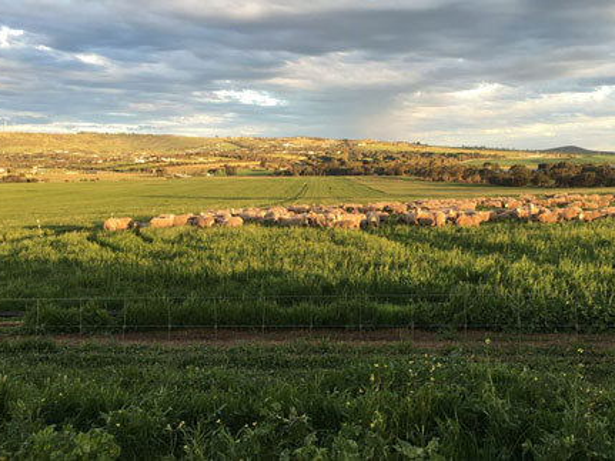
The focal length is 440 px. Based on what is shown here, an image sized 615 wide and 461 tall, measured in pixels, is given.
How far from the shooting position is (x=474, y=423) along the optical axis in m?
4.65

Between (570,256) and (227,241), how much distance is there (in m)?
12.1

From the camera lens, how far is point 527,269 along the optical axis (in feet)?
38.4

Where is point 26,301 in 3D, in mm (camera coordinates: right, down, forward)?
(-7262, 1856, 11990)

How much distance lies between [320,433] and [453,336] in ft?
16.8

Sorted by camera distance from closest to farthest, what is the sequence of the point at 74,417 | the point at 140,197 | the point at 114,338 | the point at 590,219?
the point at 74,417, the point at 114,338, the point at 590,219, the point at 140,197

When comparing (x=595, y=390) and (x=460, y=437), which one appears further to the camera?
(x=595, y=390)

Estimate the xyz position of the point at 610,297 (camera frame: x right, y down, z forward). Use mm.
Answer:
(6807, 1512, 9462)

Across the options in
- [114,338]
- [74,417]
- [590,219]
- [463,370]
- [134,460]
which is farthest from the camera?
[590,219]

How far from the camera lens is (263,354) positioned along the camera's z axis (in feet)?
26.7

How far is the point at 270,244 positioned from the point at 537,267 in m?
9.27

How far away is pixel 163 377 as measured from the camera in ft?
21.8

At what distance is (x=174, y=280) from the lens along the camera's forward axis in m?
12.9

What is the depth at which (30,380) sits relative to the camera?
22.3 feet

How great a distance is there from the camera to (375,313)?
980 cm

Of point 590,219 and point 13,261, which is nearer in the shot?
point 13,261

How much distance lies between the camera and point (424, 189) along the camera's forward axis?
73.8 m

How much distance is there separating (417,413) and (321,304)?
5.83 metres

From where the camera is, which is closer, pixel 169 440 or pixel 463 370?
pixel 169 440

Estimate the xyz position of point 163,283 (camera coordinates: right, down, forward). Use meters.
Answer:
(-4.00, 1.48, 12.63)

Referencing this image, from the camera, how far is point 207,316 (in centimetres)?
1023

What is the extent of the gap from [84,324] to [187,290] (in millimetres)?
2552

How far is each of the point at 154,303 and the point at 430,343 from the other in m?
6.41
